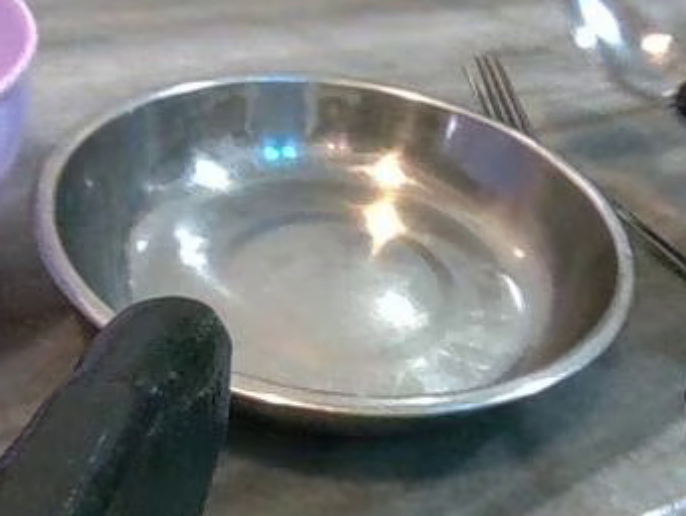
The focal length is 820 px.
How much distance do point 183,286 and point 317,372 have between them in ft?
0.144

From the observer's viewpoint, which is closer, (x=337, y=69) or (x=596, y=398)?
(x=596, y=398)

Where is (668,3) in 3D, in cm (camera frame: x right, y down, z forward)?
(21.6, -16.8, 53.2)

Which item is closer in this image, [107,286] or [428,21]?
[107,286]

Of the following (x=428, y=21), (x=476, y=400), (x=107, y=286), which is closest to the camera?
(x=476, y=400)

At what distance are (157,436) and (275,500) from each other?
0.106 m

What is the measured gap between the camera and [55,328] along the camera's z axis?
0.207 metres

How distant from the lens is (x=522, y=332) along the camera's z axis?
224 millimetres

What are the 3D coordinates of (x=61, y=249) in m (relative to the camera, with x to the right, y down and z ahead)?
(-0.062, -0.001, 0.187)

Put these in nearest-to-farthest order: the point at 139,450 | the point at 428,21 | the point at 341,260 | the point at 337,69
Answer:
the point at 139,450 < the point at 341,260 < the point at 337,69 < the point at 428,21

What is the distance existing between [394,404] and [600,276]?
0.087 meters

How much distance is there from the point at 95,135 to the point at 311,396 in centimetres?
10.3

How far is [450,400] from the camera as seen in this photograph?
0.557 ft

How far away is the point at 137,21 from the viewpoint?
1.235ft

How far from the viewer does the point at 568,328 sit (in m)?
0.218

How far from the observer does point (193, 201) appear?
0.242 m

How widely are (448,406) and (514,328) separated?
63 millimetres

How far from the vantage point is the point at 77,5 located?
1.252 feet

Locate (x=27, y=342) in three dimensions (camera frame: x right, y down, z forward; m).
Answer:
(-0.075, 0.021, 0.202)

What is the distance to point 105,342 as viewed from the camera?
0.089 meters

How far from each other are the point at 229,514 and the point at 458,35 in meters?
0.310

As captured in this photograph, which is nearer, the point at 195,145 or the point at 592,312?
the point at 592,312

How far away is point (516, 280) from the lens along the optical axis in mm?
243
